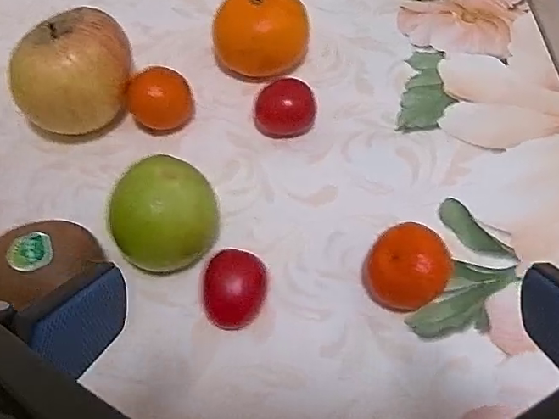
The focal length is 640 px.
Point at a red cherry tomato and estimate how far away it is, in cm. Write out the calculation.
Position in the image: (286, 105)
Edges: (254, 108), (315, 108)
Apparent size = 315 - 254 = 61 px
True size ~ 3.2 cm
Distance from the camera = focal length * true size / apparent size = 640 * 3.2 / 61 = 33.6 cm
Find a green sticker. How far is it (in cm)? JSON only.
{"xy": [31, 250], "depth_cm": 25.7}
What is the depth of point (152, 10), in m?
0.418
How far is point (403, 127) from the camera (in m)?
0.348
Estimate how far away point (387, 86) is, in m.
0.370
